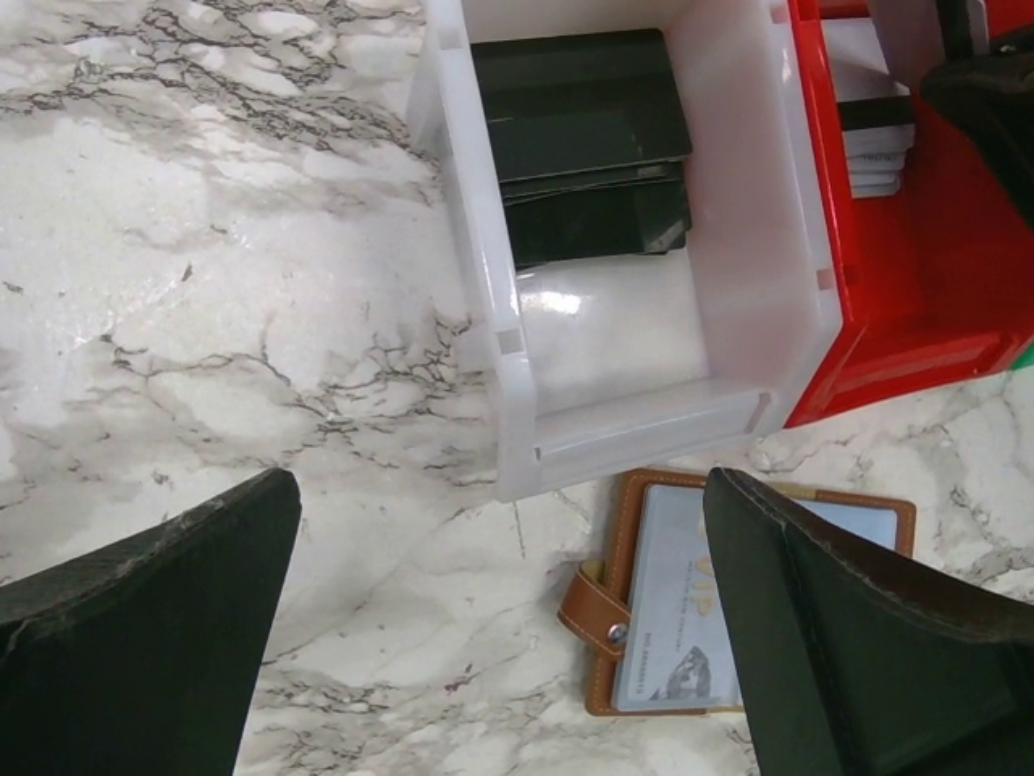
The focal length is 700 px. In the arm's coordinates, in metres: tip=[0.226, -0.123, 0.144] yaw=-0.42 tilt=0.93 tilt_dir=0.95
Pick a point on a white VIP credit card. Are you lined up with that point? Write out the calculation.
White VIP credit card: at (676, 671)
Spot straight below the gripper: (428, 454)
Gap right in the picture: about 0.102 m
Gap up in the picture: about -0.091 m
Picture right, in the arm's axes = (cos(yaw), sin(yaw)) = (cos(-0.42), sin(-0.42)) = (0.913, -0.408)
Picture up, in the arm's axes = (-sin(yaw), cos(yaw)) = (0.408, 0.913)
Move = gap right * picture right + gap up * picture up = 0.102 * (0.913, -0.408) + (-0.091) * (0.408, 0.913) = (0.056, -0.125) m
New position = tip + move = (0.226, -0.123) + (0.056, -0.125) = (0.282, -0.248) m
Length of the move = sqrt(0.056^2 + (-0.125)^2) = 0.137 m
Lined up (within 0.02 m)? 0.137 >= 0.02, so no
